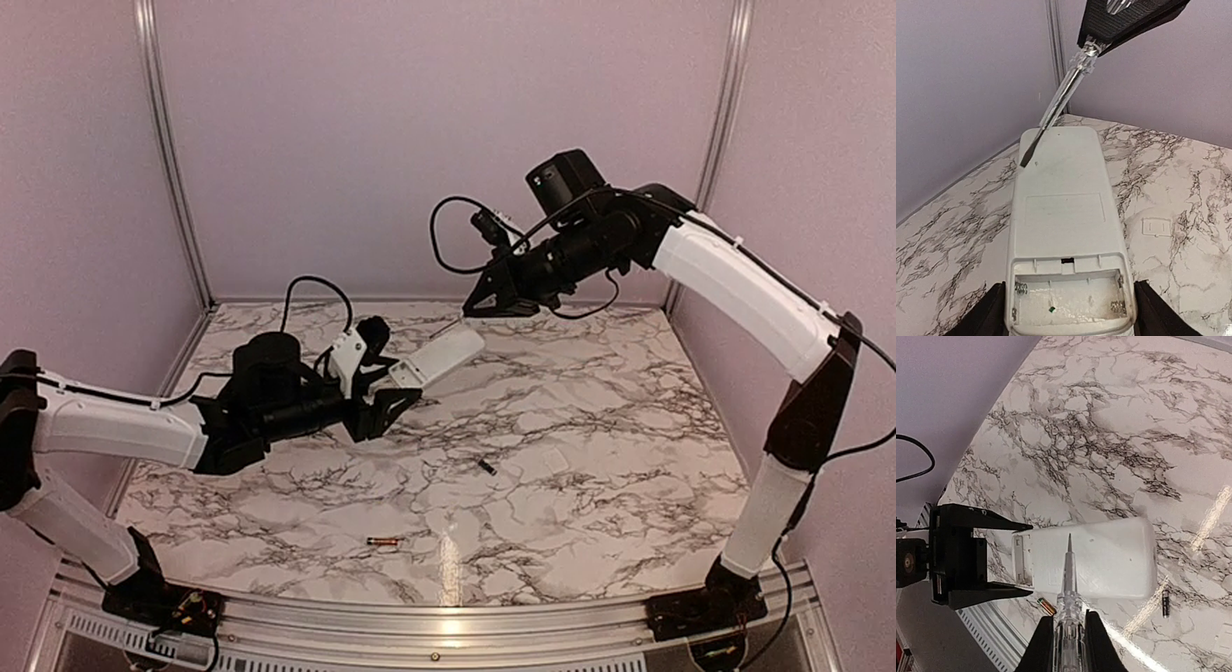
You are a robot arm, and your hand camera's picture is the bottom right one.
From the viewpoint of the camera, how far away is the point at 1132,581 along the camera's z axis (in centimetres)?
14.1

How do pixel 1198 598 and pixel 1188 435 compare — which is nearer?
pixel 1198 598

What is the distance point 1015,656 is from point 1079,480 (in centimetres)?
38.7

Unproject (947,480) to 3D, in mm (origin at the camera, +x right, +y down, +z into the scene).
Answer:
(-376, -76, 721)

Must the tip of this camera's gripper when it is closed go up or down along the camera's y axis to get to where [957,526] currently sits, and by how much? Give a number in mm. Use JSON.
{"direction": "up", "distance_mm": 29}

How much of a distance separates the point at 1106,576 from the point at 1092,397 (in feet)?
1.363

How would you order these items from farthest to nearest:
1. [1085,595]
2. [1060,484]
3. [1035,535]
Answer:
[1060,484] → [1035,535] → [1085,595]

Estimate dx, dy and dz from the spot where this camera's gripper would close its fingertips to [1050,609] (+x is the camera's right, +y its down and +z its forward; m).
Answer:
(-0.027, 0.143, 0.321)

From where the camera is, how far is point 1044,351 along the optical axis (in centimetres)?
57.5

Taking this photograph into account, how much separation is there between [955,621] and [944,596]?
424 mm

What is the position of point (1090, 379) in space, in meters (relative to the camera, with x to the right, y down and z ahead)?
(0.059, -0.272, 0.477)

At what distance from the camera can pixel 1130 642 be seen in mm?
338

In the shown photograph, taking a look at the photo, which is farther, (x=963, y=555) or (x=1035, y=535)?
(x=963, y=555)

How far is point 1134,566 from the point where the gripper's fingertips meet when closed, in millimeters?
64

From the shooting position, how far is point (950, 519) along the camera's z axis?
212 mm

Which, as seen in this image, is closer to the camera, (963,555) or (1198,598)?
(963,555)

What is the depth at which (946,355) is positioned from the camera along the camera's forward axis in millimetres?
508

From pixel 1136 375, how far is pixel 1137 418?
104 mm

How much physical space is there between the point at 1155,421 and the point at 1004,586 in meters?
0.359

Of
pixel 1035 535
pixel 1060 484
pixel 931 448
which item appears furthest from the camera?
pixel 931 448

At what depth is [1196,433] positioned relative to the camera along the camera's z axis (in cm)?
35.0

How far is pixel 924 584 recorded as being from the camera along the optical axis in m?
0.632

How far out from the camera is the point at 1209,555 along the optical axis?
310mm

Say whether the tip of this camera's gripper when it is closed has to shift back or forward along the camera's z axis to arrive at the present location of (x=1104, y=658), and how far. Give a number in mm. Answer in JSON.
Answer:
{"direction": "back", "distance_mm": 33}

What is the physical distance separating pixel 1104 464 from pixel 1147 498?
10.2cm

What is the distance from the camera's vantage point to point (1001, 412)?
599 millimetres

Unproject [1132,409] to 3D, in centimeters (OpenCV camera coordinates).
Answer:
(12.9, -17.7, 41.6)
